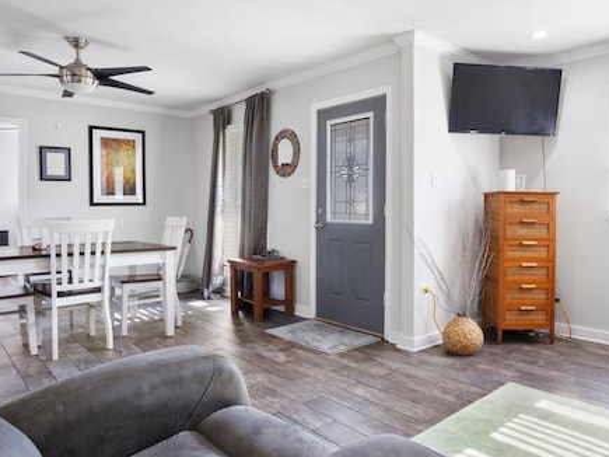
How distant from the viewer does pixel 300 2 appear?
301 cm

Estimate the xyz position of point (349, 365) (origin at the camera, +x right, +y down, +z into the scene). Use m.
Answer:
(0.32, 0.95, 3.22)

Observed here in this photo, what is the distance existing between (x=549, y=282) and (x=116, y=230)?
5110 mm

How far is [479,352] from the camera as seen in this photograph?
11.1 ft

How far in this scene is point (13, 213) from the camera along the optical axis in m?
9.11

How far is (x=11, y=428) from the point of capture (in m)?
1.06

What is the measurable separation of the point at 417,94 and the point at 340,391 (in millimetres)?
2249

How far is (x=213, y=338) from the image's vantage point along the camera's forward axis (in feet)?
13.1

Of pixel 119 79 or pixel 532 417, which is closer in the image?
pixel 532 417

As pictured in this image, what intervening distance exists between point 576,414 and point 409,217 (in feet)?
5.70

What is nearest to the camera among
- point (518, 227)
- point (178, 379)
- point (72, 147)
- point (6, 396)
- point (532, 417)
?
point (178, 379)

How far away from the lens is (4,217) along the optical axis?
9.07 metres

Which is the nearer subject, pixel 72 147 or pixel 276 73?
pixel 276 73

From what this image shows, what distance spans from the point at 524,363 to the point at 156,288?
3182mm

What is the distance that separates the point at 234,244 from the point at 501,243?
327 centimetres

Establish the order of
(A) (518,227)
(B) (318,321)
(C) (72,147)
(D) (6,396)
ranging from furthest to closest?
(C) (72,147) → (B) (318,321) → (A) (518,227) → (D) (6,396)

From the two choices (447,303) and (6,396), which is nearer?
(6,396)

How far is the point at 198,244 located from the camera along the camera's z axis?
6677 mm

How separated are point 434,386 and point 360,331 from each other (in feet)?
4.30

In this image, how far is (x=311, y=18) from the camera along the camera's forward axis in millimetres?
3271

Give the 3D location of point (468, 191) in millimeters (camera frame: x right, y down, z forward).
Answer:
(1444, -326, 3929)

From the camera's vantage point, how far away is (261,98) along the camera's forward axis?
5074 mm

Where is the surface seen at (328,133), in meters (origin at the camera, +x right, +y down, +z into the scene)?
(0.24, -0.90, 4.37)
